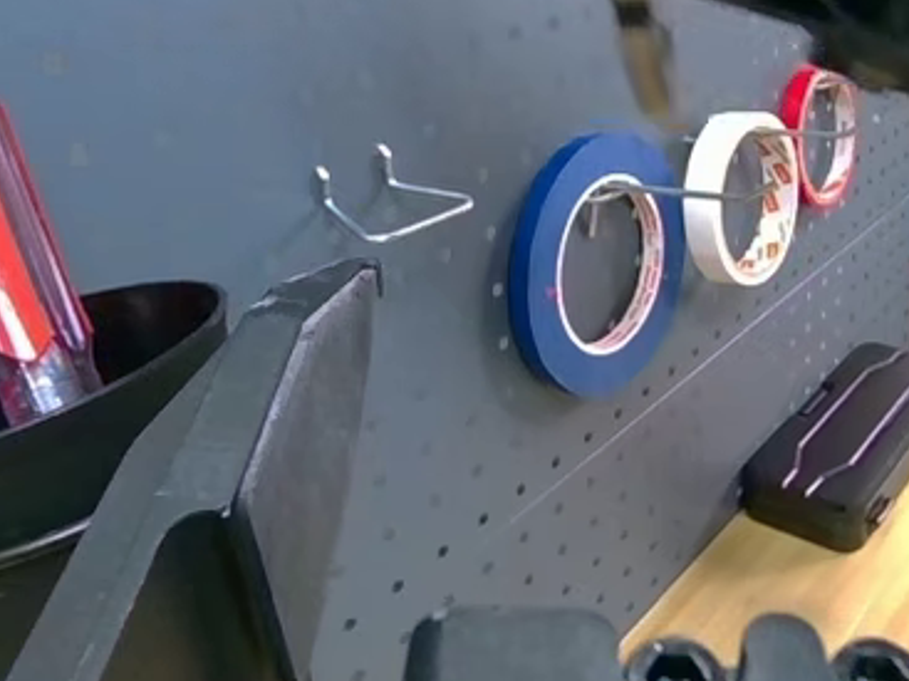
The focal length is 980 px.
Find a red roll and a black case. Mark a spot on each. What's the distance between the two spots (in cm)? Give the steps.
Red roll: pixel (816, 134), depth ~ 59.8 cm
Black case: pixel (853, 444), depth ~ 61.4 cm
Gap in the image plane ~ 19.5 cm
Depth gap = 61.4 - 59.8 = 1.6 cm
Total distance = sqrt(gap in the image plane**2 + depth gap**2) = sqrt(19.5**2 + 1.6**2) = 19.6 cm
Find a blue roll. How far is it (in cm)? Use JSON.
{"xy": [598, 266], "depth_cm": 43.8}
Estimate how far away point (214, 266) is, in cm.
28.9
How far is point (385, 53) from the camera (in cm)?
32.8
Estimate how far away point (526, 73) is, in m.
0.39
